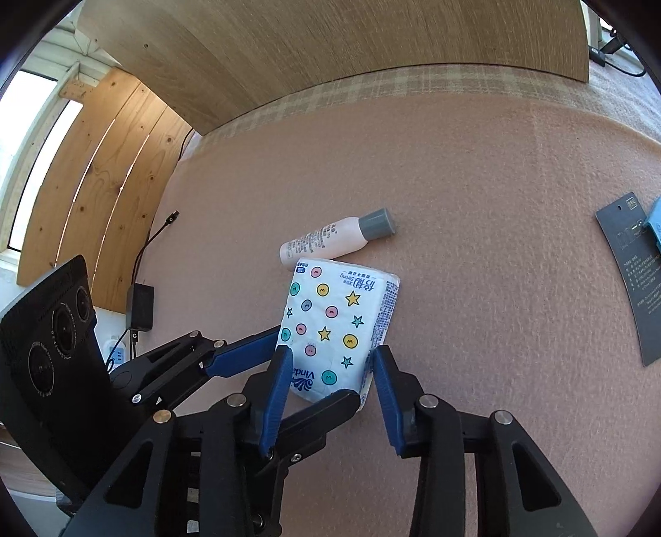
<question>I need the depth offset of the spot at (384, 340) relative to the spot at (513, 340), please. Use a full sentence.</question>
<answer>The spot at (384, 340) sits deeper in the scene than the spot at (513, 340), by 1.4 in.</answer>
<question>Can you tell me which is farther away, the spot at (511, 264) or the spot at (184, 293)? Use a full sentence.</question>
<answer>Comparing the spot at (184, 293) and the spot at (511, 264), the more distant object is the spot at (184, 293).</answer>
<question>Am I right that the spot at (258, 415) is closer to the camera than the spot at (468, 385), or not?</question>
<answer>yes</answer>
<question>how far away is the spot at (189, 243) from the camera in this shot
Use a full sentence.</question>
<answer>Measured from the camera, the spot at (189, 243) is 10.9 in away.</answer>
